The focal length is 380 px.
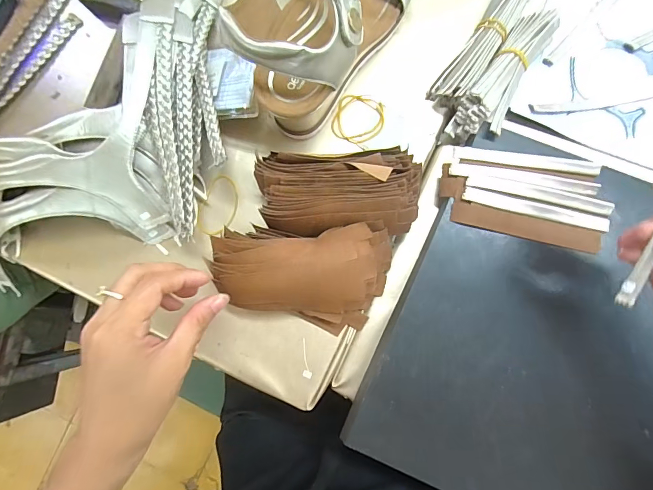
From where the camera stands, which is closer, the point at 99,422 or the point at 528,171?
the point at 99,422

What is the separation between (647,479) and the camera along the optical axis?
29.6 cm

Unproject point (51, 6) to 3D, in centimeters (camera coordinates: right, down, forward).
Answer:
(-27.6, -24.1, 39.4)

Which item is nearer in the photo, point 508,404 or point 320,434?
point 508,404

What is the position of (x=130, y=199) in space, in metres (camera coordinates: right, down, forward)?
(-0.169, -0.040, 0.335)

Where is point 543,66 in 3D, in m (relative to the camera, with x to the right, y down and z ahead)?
(0.204, -0.168, 0.350)

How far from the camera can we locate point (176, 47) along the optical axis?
0.335m

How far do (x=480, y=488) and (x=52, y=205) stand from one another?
42.4 centimetres

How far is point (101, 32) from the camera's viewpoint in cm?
39.1

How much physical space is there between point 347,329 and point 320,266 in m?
0.076

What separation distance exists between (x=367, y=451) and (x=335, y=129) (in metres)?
0.282

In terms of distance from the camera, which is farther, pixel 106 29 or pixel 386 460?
pixel 106 29

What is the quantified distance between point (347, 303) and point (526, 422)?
176mm

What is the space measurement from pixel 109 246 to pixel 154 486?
981 millimetres

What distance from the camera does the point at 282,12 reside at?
30.3 centimetres

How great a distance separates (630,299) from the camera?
219 mm

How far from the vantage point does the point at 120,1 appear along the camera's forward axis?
36.6cm

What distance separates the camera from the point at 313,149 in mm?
359

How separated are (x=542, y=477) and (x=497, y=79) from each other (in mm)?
331

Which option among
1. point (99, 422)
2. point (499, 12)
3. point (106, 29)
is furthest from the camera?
point (106, 29)

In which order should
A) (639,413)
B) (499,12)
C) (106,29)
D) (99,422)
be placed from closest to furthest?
(99,422), (639,413), (499,12), (106,29)

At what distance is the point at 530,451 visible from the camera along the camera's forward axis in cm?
30.3

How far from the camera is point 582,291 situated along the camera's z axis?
312 millimetres
